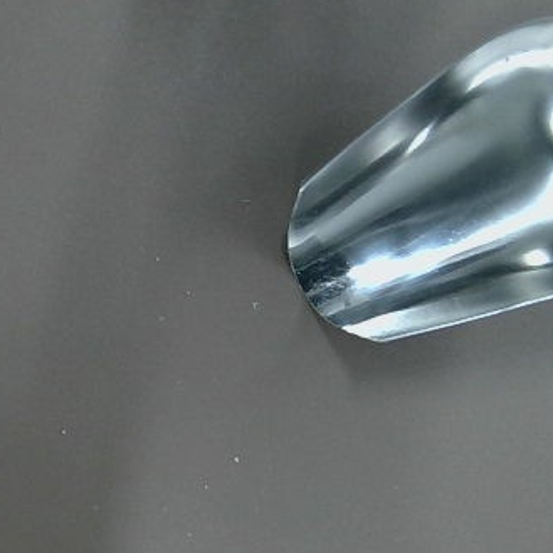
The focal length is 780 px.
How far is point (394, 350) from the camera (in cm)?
31.8
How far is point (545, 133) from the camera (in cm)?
29.9
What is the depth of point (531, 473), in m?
0.316
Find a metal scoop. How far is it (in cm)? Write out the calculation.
Position in the image: (537, 168)
Edge pixels: (463, 59), (548, 298)
Apparent size = √((548 - 463)² + (298 - 59)²) = 254 px
Actual size ≈ 9.5 cm
Depth = focal length · actual size / apparent size = 780 · 9.5 / 254 = 29.2 cm
